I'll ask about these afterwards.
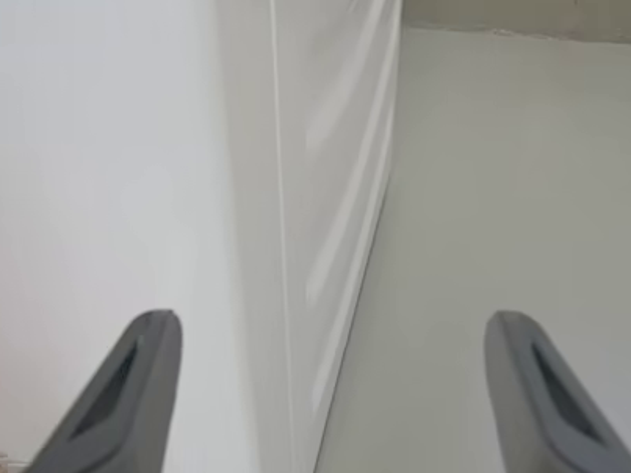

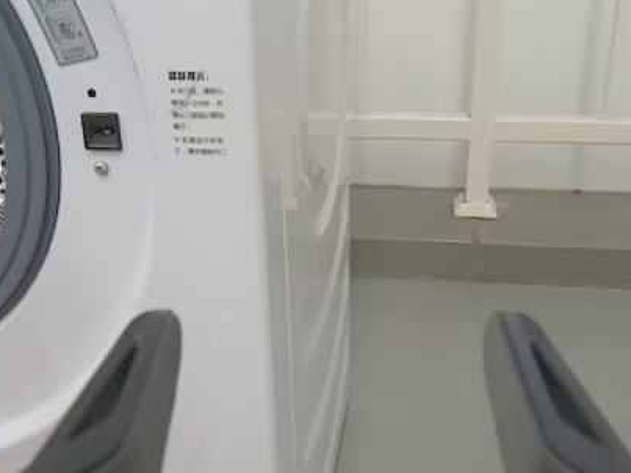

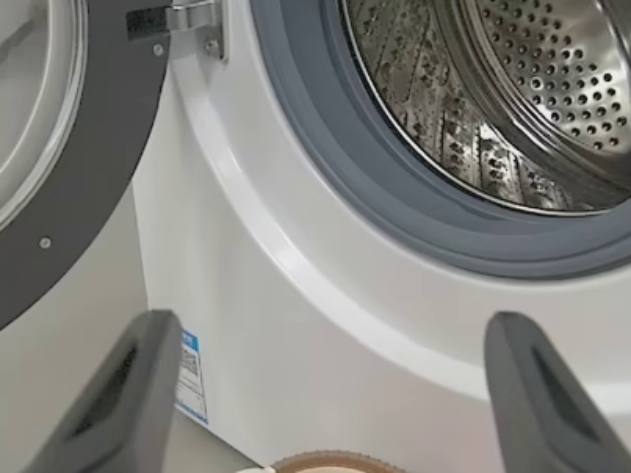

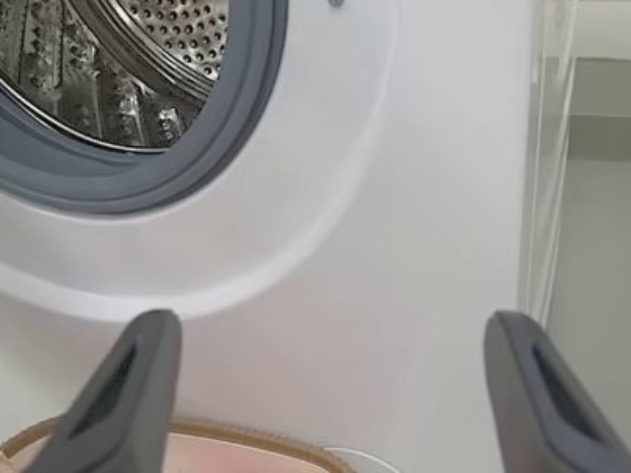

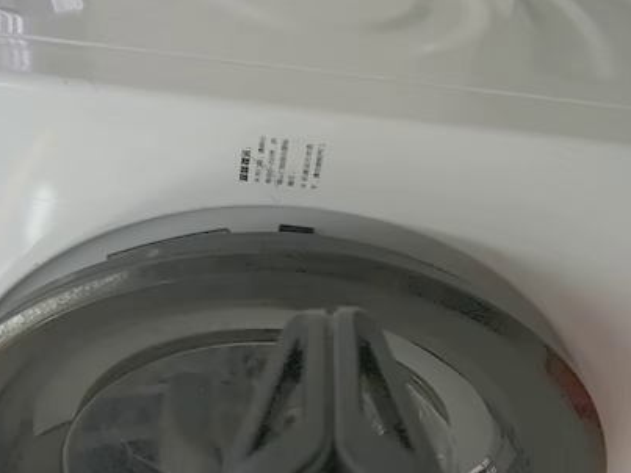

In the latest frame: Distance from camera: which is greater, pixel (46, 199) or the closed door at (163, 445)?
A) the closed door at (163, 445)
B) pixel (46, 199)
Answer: A) the closed door at (163, 445)
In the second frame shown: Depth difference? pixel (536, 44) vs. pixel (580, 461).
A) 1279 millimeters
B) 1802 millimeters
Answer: A) 1279 millimeters
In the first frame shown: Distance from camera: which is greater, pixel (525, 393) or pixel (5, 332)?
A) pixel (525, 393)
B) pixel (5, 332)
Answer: B) pixel (5, 332)
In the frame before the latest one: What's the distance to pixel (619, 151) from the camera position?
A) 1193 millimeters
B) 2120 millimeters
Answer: A) 1193 millimeters
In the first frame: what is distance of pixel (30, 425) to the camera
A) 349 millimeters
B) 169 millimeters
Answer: A) 349 millimeters
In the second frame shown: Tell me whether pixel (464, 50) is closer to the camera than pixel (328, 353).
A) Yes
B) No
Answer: B) No
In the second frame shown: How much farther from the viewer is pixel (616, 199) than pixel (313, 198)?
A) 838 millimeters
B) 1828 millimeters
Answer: A) 838 millimeters
